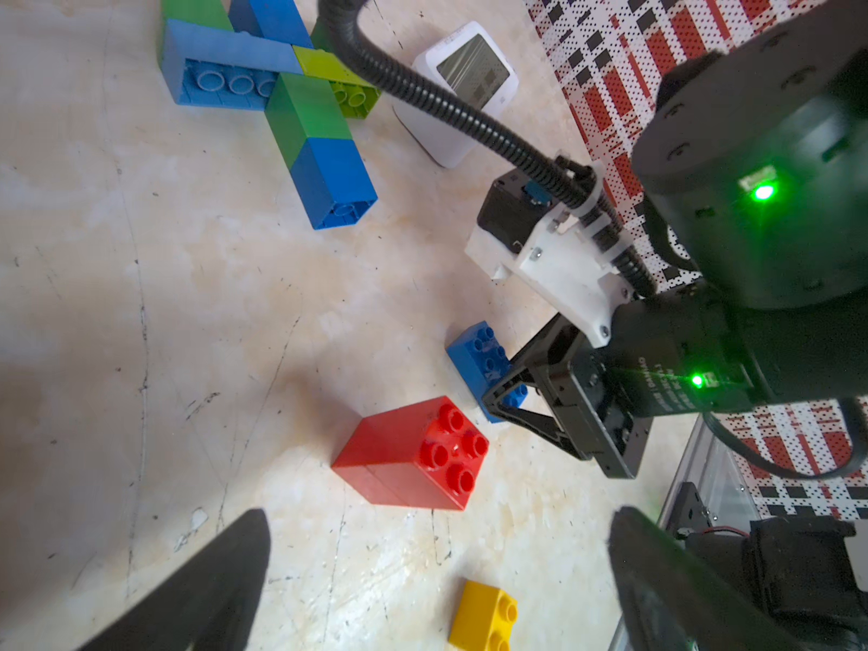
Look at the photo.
### The gripper should point straight at the small yellow brick at <485, 618>. How far must it move in each in-plane direction?
right by 1.0 in; down by 5.4 in

### How far does the hand have to reach forward to get level with the small yellow brick at <485, 618>?
around 1.9 in

